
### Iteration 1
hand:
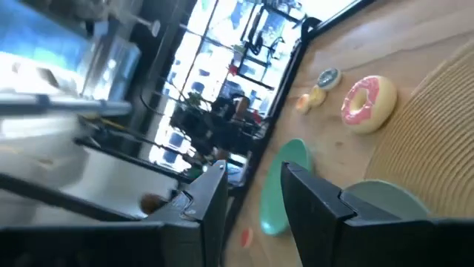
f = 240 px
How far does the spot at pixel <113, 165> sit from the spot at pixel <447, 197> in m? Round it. 3.3 meters

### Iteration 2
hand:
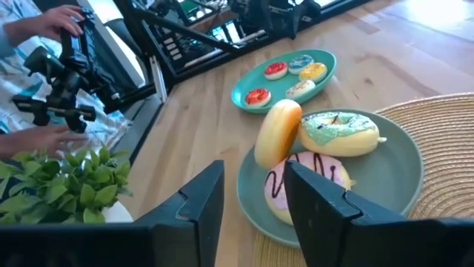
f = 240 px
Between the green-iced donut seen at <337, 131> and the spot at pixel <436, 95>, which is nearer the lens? the green-iced donut seen at <337, 131>
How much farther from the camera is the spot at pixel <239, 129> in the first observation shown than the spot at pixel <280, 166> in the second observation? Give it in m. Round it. 0.5 meters
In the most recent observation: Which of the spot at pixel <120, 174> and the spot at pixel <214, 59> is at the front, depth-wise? the spot at pixel <120, 174>
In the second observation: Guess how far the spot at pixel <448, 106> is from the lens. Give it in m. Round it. 0.3 meters
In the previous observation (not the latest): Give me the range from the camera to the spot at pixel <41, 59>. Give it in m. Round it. 2.5 meters
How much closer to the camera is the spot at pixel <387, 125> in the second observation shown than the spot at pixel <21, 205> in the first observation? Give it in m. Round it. 1.8 meters
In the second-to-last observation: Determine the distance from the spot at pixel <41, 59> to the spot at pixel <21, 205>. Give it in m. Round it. 1.5 meters
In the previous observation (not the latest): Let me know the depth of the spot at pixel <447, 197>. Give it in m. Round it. 0.2 meters
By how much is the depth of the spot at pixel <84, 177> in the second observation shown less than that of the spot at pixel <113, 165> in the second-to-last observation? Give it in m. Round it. 2.8 meters
